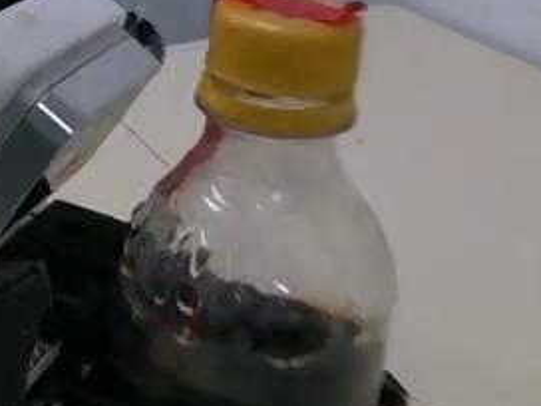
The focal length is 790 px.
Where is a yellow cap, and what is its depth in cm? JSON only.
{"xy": [283, 60], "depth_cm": 13.0}
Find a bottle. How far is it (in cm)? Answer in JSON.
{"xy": [255, 261], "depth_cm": 14.7}
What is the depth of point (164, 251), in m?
0.153
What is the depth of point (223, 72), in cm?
13.7
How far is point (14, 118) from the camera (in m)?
0.138
